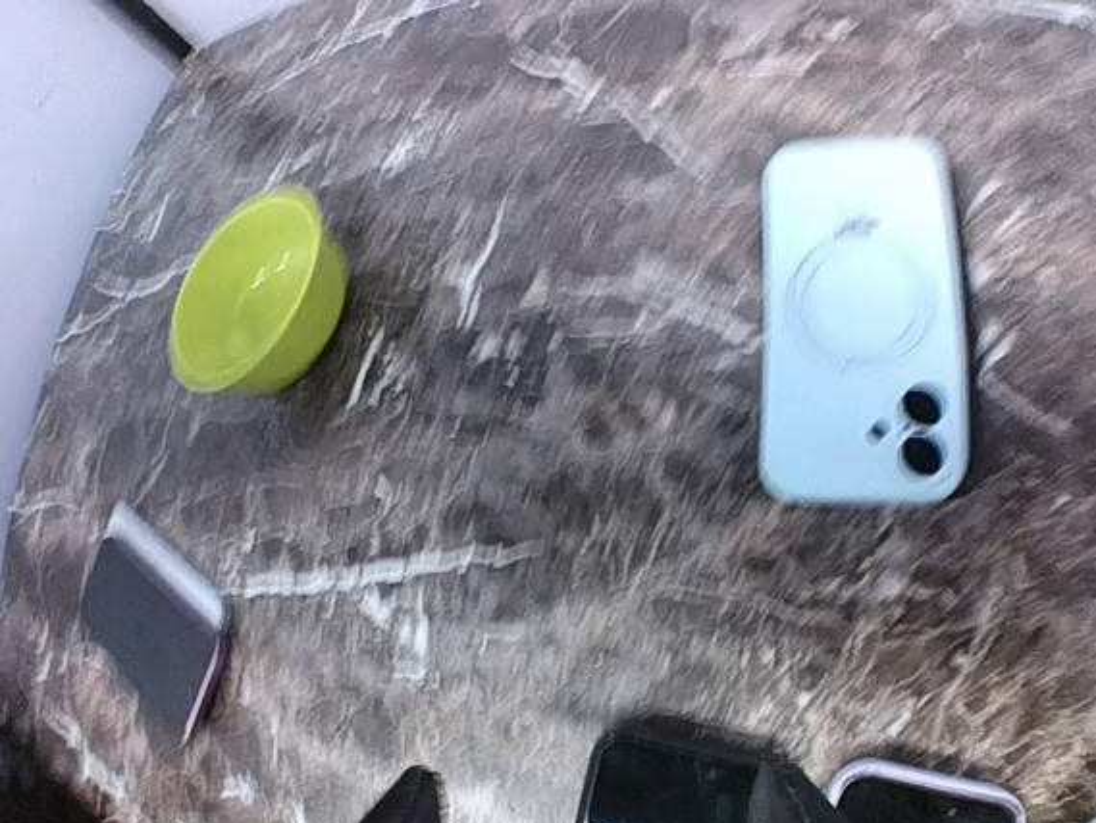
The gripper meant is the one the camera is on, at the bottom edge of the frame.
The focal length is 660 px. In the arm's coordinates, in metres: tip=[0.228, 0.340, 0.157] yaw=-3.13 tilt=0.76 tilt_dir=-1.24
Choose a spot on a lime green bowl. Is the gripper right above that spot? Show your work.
Lime green bowl: pixel (259, 307)
Spot straight below the gripper: (720, 706)
Error right in the image: about -0.250 m
Error up in the image: about 0.206 m
Image right, in the arm's axes = (cos(yaw), sin(yaw)) = (cos(-3.13), sin(-3.13)) = (-1.000, -0.012)
Image up, in the arm's axes = (-sin(yaw), cos(yaw)) = (0.012, -1.000)
Move = error right * image right + error up * image up = -0.250 * (-1.000, -0.012) + 0.206 * (0.012, -1.000) = (0.252, -0.203) m
Goal = tip + move = (0.228, 0.340) + (0.252, -0.203) = (0.480, 0.137) m
Length of the move = sqrt(0.252^2 + (-0.203)^2) = 0.324 m
Lined up (within 0.02 m)? 0.324 >= 0.02, so no
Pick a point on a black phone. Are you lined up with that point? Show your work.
Black phone: pixel (151, 611)
Spot straight below the gripper: (720, 706)
Error right in the image: about -0.315 m
Error up in the image: about 0.029 m
Image right, in the arm's axes = (cos(yaw), sin(yaw)) = (cos(-3.13), sin(-3.13)) = (-1.000, -0.012)
Image up, in the arm's axes = (-sin(yaw), cos(yaw)) = (0.012, -1.000)
Move = error right * image right + error up * image up = -0.315 * (-1.000, -0.012) + 0.029 * (0.012, -1.000) = (0.315, -0.025) m
Goal = tip + move = (0.228, 0.340) + (0.315, -0.025) = (0.543, 0.315) m
Length of the move = sqrt(0.315^2 + (-0.025)^2) = 0.316 m
Lined up (within 0.02 m)? 0.316 >= 0.02, so no
